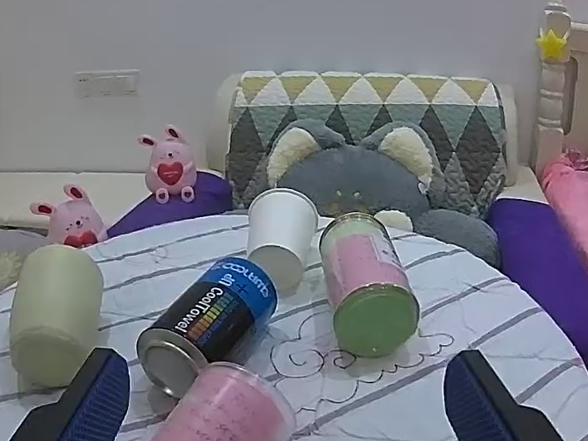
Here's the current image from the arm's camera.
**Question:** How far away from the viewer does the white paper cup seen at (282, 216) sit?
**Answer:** About 49.5 centimeters

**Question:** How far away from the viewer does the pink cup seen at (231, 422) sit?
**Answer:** About 26.0 centimeters

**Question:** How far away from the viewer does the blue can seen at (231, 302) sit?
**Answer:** About 36.6 centimeters

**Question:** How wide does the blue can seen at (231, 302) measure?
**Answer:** About 5.5 centimeters

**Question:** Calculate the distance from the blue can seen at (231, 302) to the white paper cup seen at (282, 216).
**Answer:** About 14.8 centimeters

